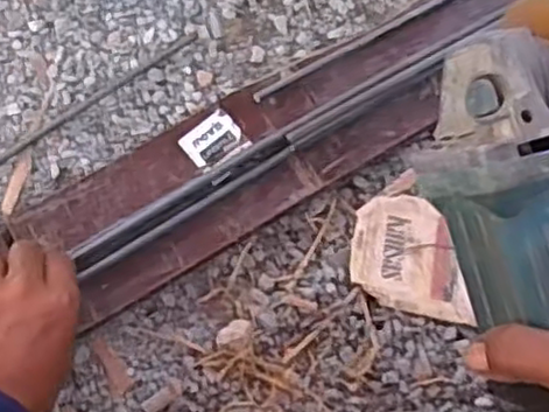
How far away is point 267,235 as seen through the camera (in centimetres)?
56.5

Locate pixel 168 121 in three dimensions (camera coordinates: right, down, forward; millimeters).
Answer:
(-78, -61, 568)

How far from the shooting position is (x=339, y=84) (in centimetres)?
57.1

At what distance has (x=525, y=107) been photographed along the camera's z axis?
401 mm

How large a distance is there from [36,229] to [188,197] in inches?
4.17

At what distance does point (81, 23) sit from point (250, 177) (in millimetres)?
177

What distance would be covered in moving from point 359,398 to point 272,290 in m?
0.089

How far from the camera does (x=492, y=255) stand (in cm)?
41.2

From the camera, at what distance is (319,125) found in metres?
0.549

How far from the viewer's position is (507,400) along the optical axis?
0.421 metres

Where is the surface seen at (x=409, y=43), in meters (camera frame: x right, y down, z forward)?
(0.097, -0.119, 0.583)

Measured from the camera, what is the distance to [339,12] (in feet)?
1.987

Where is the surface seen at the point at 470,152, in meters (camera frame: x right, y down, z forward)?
(0.092, -0.027, 0.396)

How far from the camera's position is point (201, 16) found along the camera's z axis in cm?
58.5

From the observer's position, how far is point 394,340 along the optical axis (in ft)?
1.854
